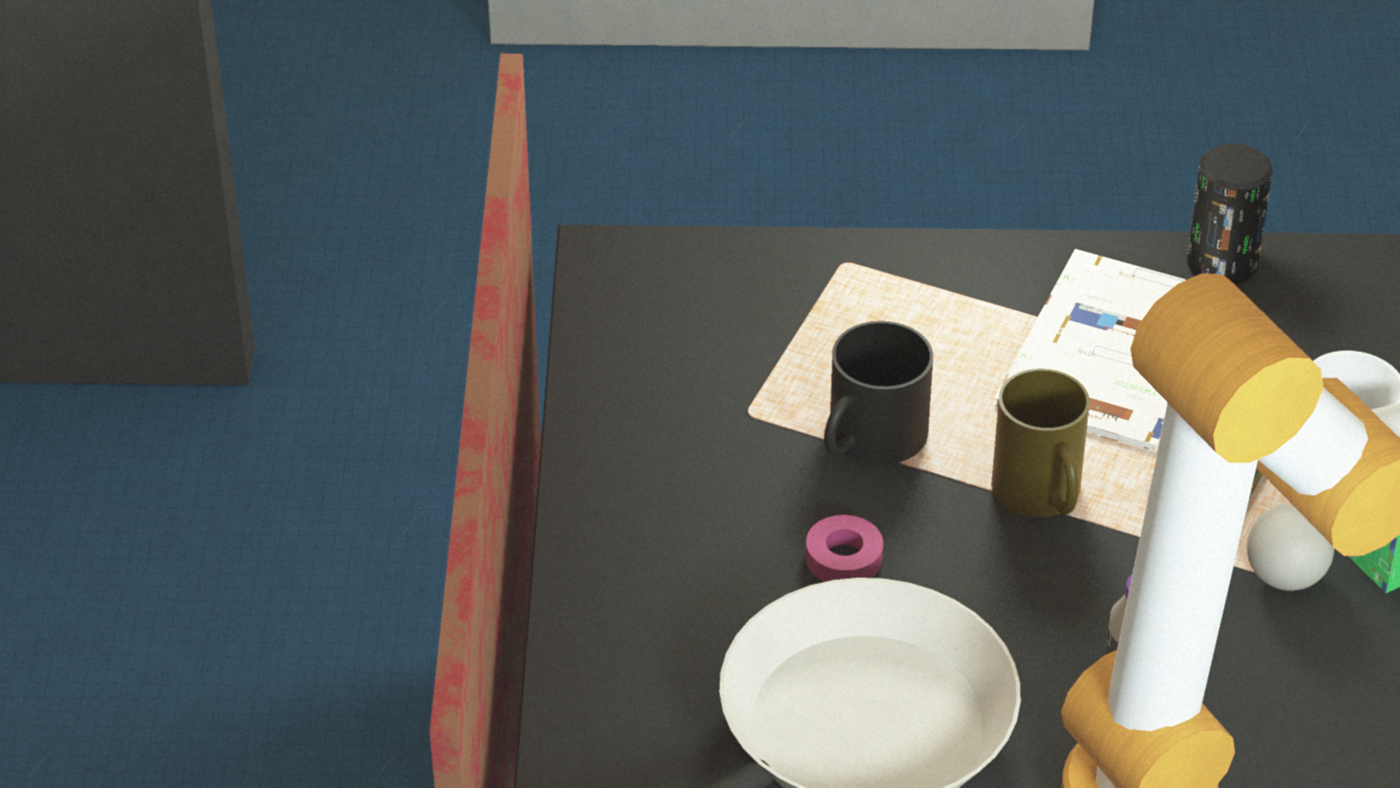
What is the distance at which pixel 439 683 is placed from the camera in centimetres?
240.6

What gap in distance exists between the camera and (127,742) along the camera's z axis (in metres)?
3.421

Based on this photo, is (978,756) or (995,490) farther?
(995,490)

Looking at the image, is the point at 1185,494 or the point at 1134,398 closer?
the point at 1185,494

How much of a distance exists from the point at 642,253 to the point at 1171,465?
873mm

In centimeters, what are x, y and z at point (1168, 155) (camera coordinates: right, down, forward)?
(59.4, -30.3, 413.3)

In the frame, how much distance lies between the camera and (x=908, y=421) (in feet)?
9.247

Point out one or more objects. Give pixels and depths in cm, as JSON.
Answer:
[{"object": "can", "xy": [1229, 212], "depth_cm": 295.7}]

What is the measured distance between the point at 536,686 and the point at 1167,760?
20.90 inches

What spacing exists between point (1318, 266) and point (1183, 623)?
2.482ft

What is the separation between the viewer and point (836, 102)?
4.213 m

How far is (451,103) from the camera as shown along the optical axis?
4.212 metres

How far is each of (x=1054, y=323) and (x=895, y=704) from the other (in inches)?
19.04

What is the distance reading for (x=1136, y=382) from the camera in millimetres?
2910

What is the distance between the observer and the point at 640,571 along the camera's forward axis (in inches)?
108.46

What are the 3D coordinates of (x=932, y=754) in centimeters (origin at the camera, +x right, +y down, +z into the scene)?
(18.6, 28.8, 260.1)

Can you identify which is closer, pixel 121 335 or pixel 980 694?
pixel 980 694

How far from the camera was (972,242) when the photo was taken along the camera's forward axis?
10.061 ft
